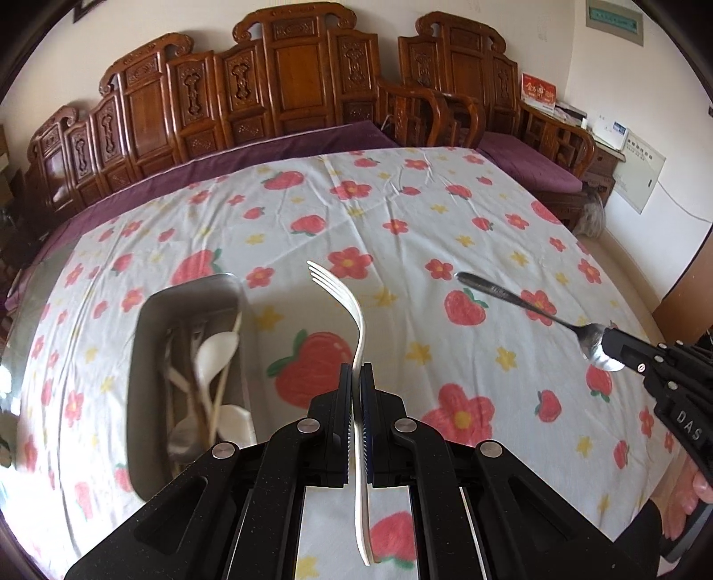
Q: Compared to pixel x=383, y=468, how much farther from the lens is pixel x=319, y=299, in inches? Just the number.
A: 8.9
Q: Of the two, pixel x=173, y=213 and pixel x=548, y=324, which one is farther back?
A: pixel x=173, y=213
Q: Length of the straight line joining pixel x=319, y=299 and pixel x=397, y=377, in inches? Just the number.
A: 4.6
Q: From this vantage point, how far off is pixel x=397, y=377, in inches? Just the number.
A: 9.4
Q: How far is pixel x=383, y=214 from me, looking through this camera, in inches? Just the number.
A: 15.3
Q: What is the distance between the camera and pixel x=165, y=301, in inches? Just the number.
A: 9.5
Q: Pixel x=548, y=324 from pixel x=165, y=301, distance, in inches? Just the number.
A: 17.1
Q: What's the distance between pixel x=383, y=214 and pixel x=383, y=468, in inches? Just the number.
A: 14.5
